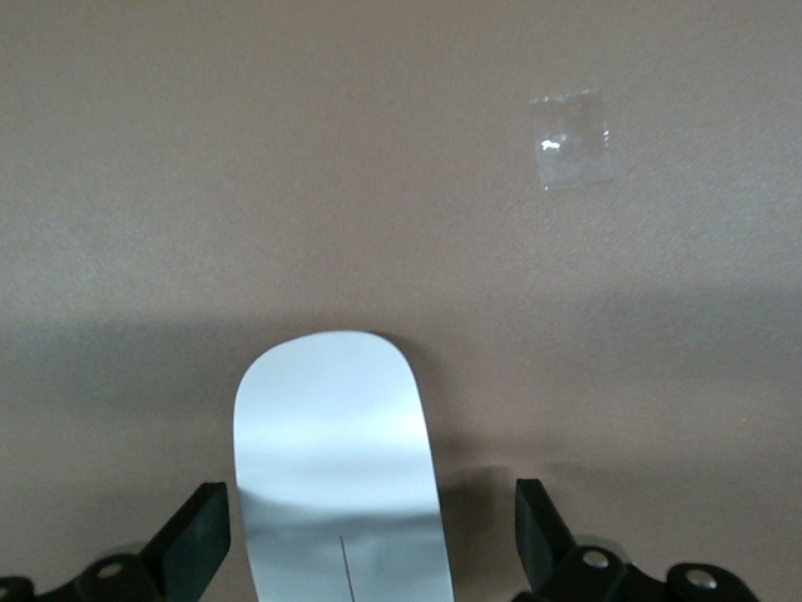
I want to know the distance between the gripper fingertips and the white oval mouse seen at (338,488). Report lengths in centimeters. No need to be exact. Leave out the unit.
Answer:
2
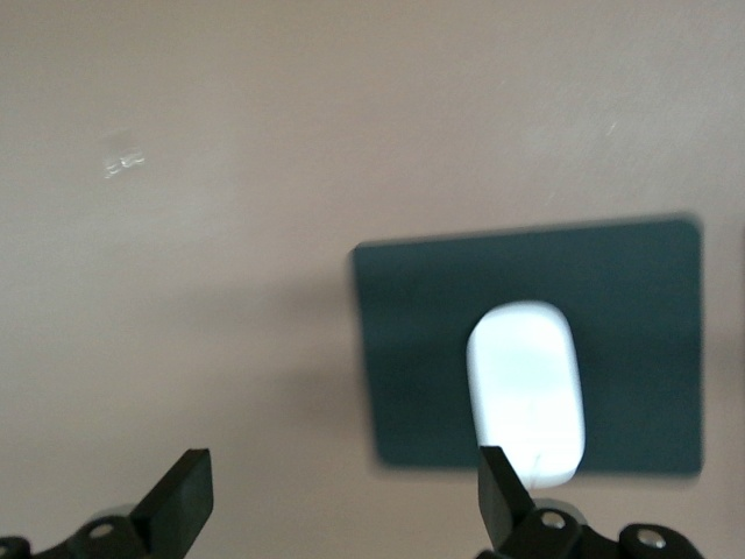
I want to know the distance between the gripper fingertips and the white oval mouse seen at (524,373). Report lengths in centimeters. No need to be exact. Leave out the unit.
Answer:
14
